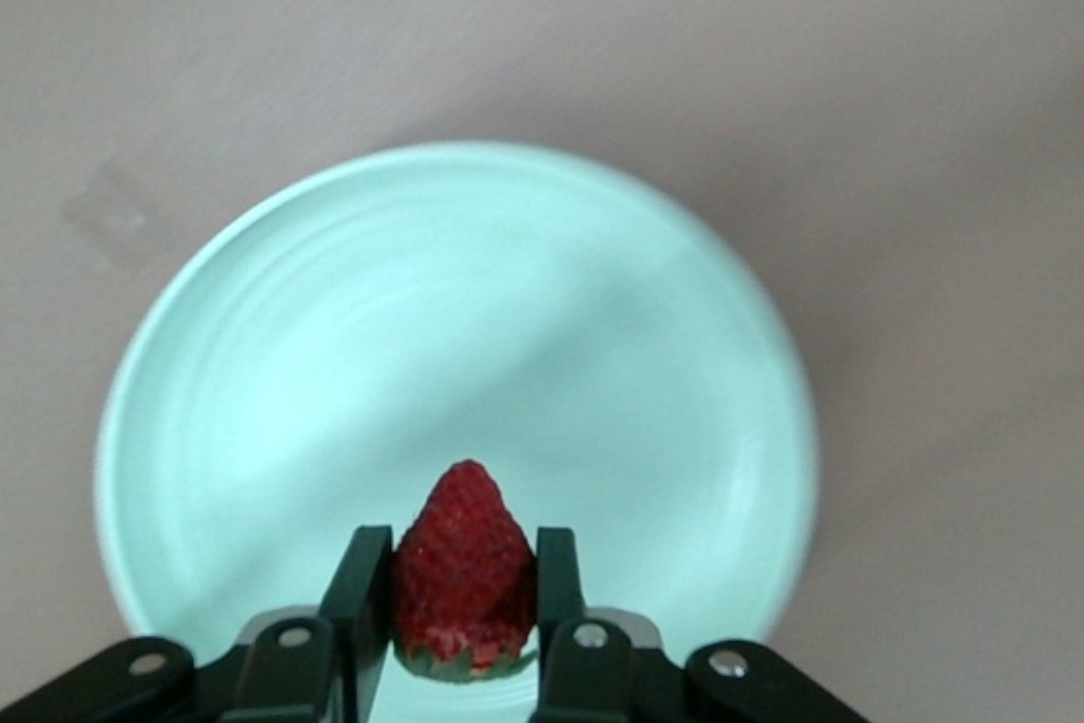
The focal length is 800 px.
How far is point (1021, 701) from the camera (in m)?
0.273
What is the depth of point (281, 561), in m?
0.241
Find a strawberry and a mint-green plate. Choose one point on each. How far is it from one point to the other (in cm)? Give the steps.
Strawberry: pixel (460, 575), depth ~ 14.4 cm
Mint-green plate: pixel (258, 367), depth ~ 23.1 cm
Offset across the image ~ 7.0 cm
Depth offset = 23.1 - 14.4 = 8.7 cm
Distance = sqrt(offset across the image**2 + depth offset**2) = sqrt(7.0**2 + 8.7**2) = 11.2 cm
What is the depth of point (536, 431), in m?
0.241
